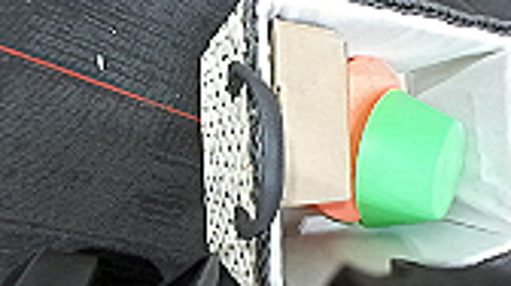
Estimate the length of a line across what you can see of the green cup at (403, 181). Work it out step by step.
True span ≈ 15.8 cm
Edges: (391, 223), (425, 106)
Span in the image = √((425 - 391)² + (223 - 106)²) = 122 px
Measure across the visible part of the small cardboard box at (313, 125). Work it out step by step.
True span ≈ 16.7 cm
Edges: (307, 27), (318, 203)
Span in the image = √((318 - 307)² + (203 - 27)²) = 176 px
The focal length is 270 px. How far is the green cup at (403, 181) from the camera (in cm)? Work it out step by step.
Depth = focal length × true span / span in the image = 270 × 15.8 / 122 = 35.0 cm
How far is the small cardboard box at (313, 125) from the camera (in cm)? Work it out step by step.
Depth = focal length × true span / span in the image = 270 × 16.7 / 176 = 25.6 cm
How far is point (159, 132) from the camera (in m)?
0.350
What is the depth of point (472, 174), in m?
0.399
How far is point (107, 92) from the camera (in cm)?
32.9
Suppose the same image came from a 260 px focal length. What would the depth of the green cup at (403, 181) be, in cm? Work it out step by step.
Depth = focal length × true span / span in the image = 260 × 15.8 / 122 = 33.7 cm
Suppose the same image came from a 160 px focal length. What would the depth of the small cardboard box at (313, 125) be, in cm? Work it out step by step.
Depth = focal length × true span / span in the image = 160 × 16.7 / 176 = 15.2 cm
